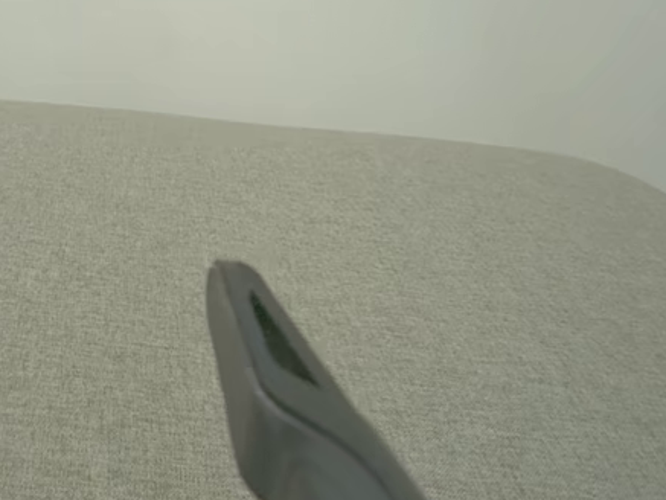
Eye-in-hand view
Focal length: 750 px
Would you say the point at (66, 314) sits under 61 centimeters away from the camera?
Yes.

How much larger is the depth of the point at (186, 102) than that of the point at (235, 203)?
29.4 centimeters.

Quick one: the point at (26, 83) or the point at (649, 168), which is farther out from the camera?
The point at (649, 168).

